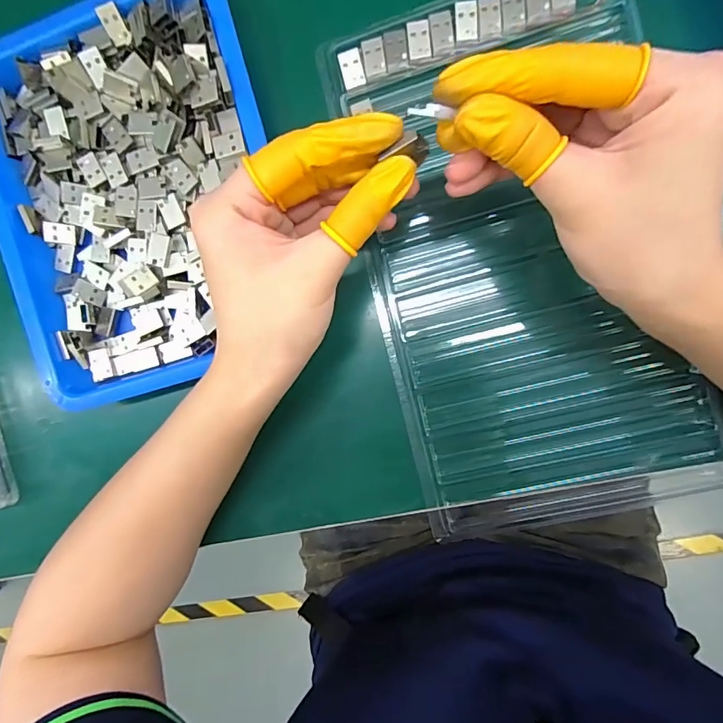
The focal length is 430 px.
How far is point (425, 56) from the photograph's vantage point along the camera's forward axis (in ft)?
0.792

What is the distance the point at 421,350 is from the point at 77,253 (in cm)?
22.1

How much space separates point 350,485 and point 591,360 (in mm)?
160

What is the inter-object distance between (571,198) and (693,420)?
6.02 inches

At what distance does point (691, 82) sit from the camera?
138 millimetres

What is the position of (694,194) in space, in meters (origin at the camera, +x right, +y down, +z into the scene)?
(0.112, -0.056, 0.152)

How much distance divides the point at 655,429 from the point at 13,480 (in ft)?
1.355

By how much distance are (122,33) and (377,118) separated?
182mm

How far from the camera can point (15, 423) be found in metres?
0.297

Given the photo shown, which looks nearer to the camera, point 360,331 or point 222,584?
point 360,331

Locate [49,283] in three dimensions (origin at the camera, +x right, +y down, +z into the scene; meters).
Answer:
(-0.194, -0.048, 0.264)

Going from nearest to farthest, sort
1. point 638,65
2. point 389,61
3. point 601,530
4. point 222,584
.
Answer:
point 638,65
point 389,61
point 601,530
point 222,584

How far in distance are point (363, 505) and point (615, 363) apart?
0.550ft

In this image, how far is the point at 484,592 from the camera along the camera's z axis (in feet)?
1.058

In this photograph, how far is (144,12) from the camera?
238 mm

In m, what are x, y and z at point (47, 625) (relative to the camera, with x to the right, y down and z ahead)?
(-0.171, 0.144, 0.223)

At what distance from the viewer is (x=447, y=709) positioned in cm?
22.7

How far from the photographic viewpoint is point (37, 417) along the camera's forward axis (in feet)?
0.948

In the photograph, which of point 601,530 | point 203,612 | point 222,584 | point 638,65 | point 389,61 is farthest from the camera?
point 222,584

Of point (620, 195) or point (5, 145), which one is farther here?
point (5, 145)

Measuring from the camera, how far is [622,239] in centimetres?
16.1

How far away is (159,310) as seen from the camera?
0.263 meters
